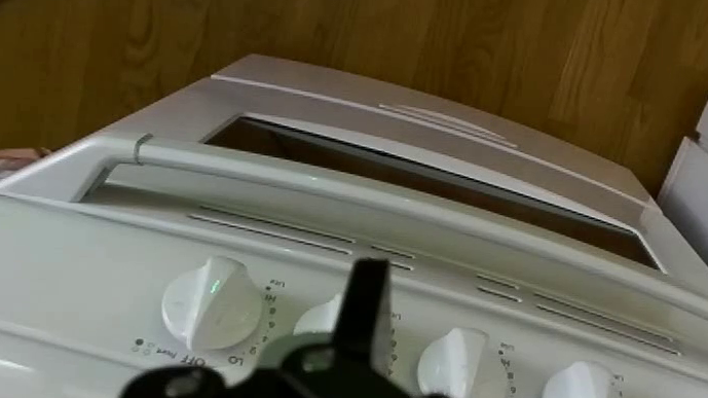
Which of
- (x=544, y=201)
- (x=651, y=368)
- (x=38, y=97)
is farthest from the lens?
(x=38, y=97)

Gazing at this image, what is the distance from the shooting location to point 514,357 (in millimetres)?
441

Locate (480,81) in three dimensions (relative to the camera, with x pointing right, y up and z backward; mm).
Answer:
(189, 174, -1109)

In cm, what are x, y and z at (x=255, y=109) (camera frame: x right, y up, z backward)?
(-9.5, 8.8, -75.8)

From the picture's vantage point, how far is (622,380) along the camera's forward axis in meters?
0.445

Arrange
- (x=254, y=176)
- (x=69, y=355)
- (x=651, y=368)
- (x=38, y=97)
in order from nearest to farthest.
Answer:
(x=69, y=355) < (x=651, y=368) < (x=254, y=176) < (x=38, y=97)

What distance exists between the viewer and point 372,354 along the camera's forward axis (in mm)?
128

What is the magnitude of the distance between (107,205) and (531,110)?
75.9cm

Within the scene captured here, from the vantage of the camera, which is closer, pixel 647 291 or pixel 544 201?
pixel 647 291

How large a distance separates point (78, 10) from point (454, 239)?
2.687ft

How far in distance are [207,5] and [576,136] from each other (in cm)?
57.6

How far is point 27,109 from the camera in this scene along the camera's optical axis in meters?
1.208

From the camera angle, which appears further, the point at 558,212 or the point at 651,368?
the point at 558,212

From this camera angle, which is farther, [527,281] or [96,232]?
[527,281]

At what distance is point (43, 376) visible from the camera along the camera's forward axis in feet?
1.263

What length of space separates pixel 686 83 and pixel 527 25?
0.254 m

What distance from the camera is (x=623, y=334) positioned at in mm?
488

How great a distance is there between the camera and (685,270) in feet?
2.177

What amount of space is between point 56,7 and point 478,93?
2.046 feet

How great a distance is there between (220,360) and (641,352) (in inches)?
10.13

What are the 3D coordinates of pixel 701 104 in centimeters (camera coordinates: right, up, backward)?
(51.7, 14.2, -107.4)

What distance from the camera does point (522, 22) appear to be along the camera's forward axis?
3.526 feet

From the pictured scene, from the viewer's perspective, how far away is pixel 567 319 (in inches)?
18.91
